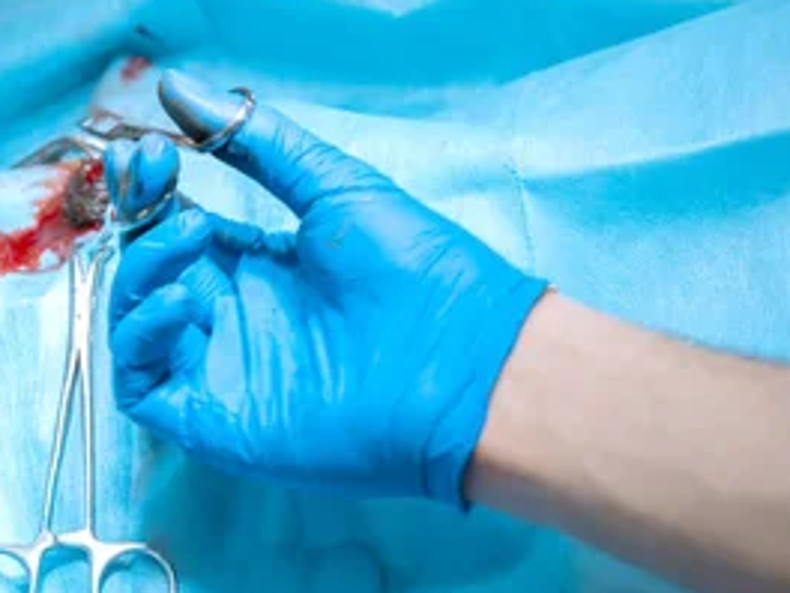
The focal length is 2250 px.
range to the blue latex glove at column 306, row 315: 75 centimetres
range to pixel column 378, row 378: 71 centimetres
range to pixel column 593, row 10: 86 centimetres
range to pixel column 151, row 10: 88 centimetres
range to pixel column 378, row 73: 88 centimetres
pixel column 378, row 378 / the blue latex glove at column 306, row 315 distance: 5 centimetres
